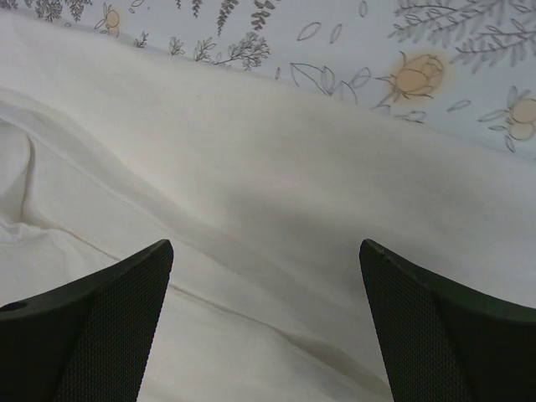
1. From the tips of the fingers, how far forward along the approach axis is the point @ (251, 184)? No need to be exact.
5 centimeters
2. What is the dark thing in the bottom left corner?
A black gripper finger
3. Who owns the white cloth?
Can't tell from the photo
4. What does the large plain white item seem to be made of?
Fabric
